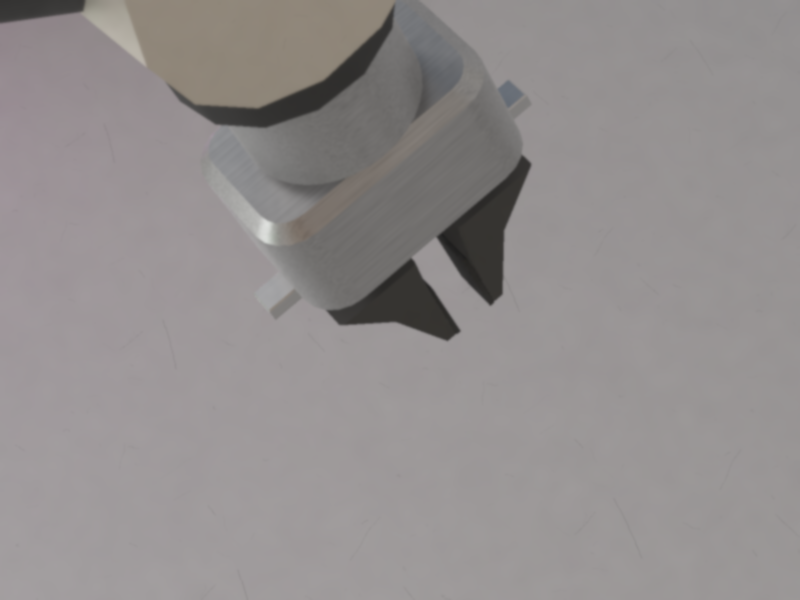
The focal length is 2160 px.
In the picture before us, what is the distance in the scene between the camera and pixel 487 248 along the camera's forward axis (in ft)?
2.286

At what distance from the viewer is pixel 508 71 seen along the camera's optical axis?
251.4cm

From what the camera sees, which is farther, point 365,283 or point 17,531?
point 17,531

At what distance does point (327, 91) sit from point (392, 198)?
61mm

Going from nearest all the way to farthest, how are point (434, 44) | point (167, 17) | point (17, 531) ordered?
point (167, 17)
point (434, 44)
point (17, 531)

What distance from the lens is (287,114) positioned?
0.579 m

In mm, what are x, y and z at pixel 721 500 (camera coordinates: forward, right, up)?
(1978, 294, -183)

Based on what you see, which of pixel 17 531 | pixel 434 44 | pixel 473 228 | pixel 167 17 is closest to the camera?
pixel 167 17

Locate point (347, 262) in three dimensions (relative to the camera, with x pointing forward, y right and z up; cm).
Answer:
(63.4, -1.5, 1.1)

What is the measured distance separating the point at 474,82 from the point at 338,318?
3.47 inches

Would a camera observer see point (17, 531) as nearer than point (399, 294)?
No

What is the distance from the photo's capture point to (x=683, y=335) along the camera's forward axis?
2156 millimetres

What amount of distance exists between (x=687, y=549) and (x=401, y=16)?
1.348m

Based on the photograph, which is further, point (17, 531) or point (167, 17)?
point (17, 531)

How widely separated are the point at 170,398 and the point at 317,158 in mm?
1484

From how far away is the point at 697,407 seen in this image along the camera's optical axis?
2074 mm

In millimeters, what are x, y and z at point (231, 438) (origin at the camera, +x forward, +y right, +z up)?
(2030, -158, -130)

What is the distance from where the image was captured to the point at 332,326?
2.157 m

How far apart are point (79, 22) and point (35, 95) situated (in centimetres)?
15.8

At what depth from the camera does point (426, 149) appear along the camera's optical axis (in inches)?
24.56

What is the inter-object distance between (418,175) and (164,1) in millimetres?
146

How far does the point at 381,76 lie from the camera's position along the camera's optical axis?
1.960 feet

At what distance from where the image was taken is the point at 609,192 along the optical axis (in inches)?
92.00
